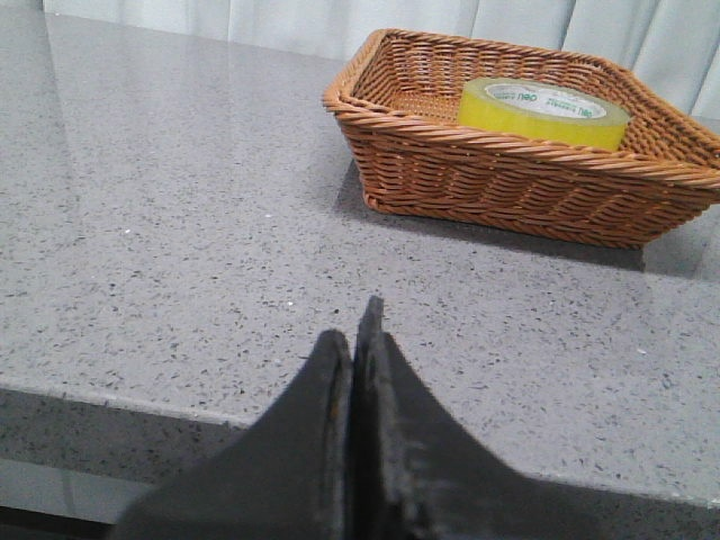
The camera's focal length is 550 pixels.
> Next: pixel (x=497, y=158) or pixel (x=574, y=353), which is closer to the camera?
pixel (x=574, y=353)
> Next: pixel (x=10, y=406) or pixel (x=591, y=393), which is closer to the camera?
pixel (x=10, y=406)
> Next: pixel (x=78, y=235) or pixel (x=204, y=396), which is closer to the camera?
pixel (x=204, y=396)
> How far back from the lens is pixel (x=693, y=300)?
297 mm
